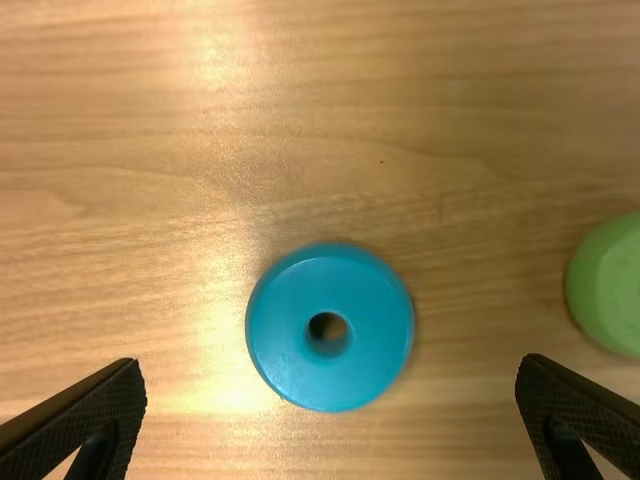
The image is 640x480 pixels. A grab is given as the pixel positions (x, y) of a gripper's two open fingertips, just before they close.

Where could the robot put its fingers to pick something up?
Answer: [[226, 304], [435, 334]]

